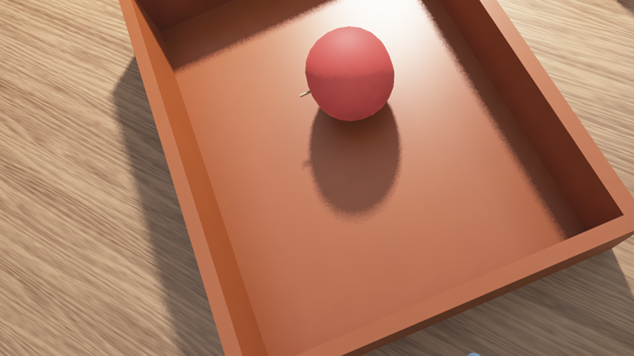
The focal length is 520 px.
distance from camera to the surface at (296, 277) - 0.45 meters.
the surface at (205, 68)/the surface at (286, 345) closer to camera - The surface at (286, 345).
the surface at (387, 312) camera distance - 0.43 meters.
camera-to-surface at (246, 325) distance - 0.41 meters.
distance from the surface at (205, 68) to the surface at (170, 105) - 0.09 meters.
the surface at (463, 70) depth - 0.49 meters.
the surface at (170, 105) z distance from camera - 0.47 meters.
